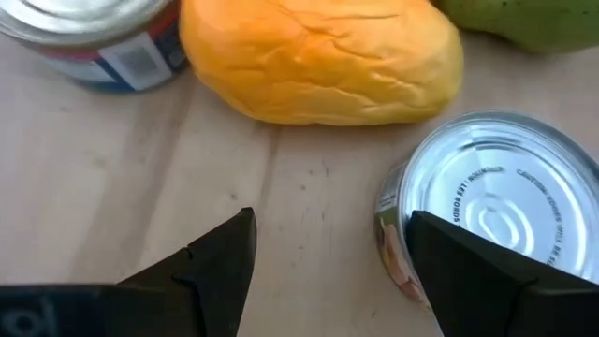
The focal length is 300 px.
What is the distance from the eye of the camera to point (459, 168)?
0.119 meters

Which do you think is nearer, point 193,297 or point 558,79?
point 193,297

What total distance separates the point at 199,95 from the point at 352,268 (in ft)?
0.320

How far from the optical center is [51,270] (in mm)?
115

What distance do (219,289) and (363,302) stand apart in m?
0.069

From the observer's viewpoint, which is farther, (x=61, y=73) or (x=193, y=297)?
(x=61, y=73)

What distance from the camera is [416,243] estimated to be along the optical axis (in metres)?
0.096

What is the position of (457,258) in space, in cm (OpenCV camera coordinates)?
(3.9, 2.2, 7.6)

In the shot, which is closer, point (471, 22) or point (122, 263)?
point (122, 263)

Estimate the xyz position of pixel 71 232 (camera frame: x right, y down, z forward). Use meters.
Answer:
(-0.090, 0.024, 0.118)

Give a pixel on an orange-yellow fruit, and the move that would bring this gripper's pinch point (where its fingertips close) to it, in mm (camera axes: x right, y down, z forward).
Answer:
(318, 60), offset (-5, -55, -9)

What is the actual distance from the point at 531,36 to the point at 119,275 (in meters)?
0.208

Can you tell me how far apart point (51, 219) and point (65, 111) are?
45mm

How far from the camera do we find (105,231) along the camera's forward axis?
4.67 inches

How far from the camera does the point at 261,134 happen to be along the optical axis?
13.1cm

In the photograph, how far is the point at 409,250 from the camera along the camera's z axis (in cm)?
10.1

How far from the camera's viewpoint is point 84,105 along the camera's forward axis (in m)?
0.129

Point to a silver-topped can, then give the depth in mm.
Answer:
(491,211), 119 mm

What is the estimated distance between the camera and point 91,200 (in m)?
0.121
